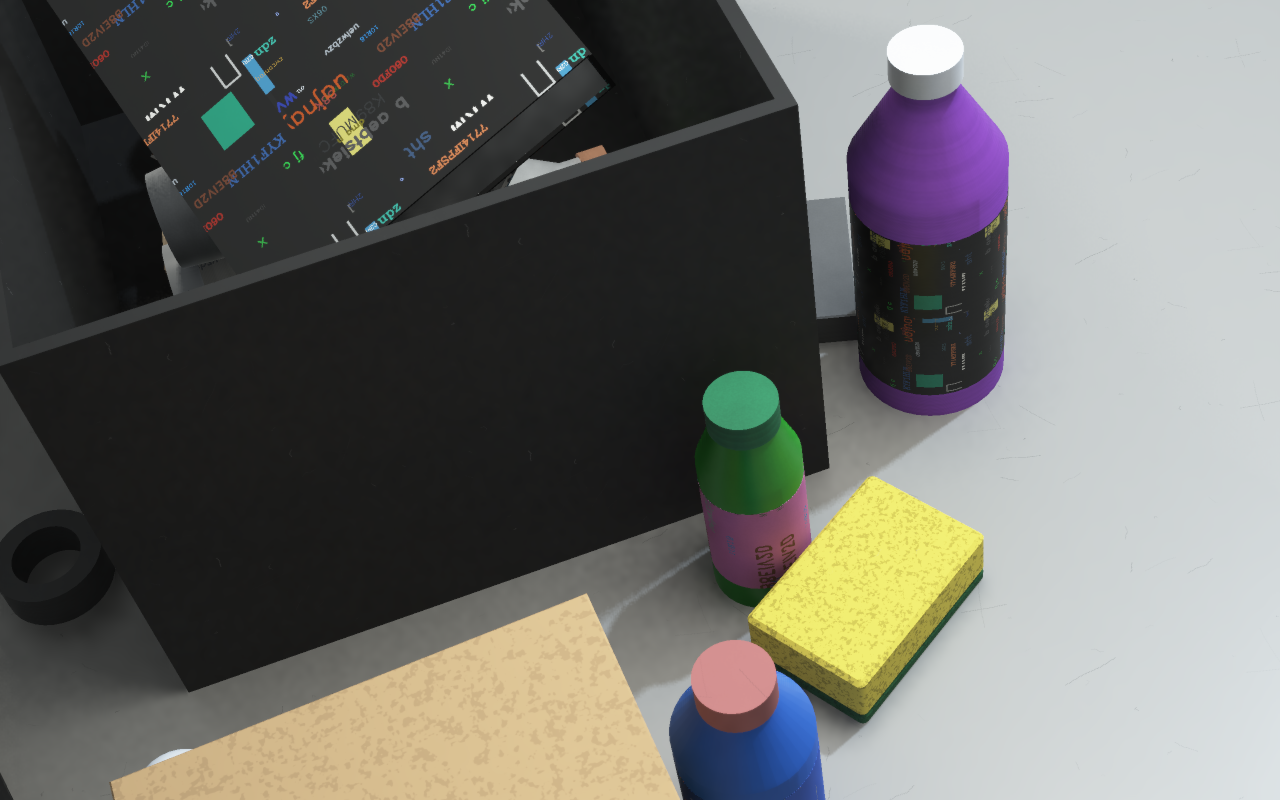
When you look at this photo, can you tell me which of the two, the sponge seen at (868, 597) or the spot at (1018, 164), is positioned farther away from the camera that took it?
Answer:
the spot at (1018, 164)
When you look at this photo, can you tell me which of the two, the spot at (1188, 251) or the spot at (497, 118), is positioned farther away from the camera that took it?
Answer:
the spot at (1188, 251)
How far into the scene is the bottle seen at (750, 486), counting from the camera? In millimeters, please.
Answer:
771 mm
